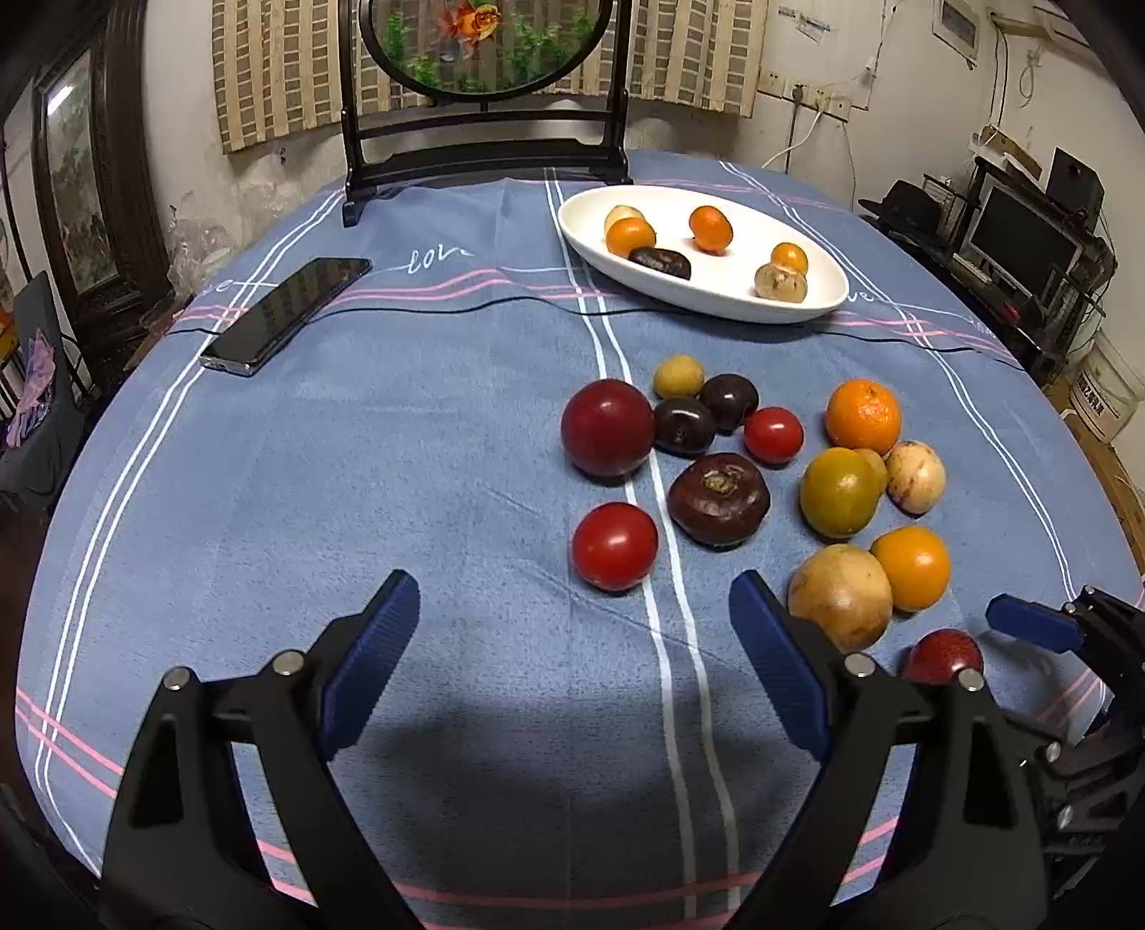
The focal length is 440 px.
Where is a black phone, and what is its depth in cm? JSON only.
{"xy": [252, 340], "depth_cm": 24.8}
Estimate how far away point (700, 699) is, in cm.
13.3
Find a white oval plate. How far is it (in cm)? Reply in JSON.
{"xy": [701, 295], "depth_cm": 25.2}
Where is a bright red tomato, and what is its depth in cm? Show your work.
Pixel: (614, 541)
Endpoints: (594, 586), (634, 506)
Size in pixels = √((634 − 594)² + (586 − 506)²) = 89 px
True size ≈ 3.2 cm
Depth = focal length × true size ÷ size in pixels = 440 × 3.2 ÷ 89 = 15.8 cm
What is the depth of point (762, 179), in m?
0.559
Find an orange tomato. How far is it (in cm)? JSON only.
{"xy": [864, 418], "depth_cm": 19.2}
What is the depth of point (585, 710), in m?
0.130
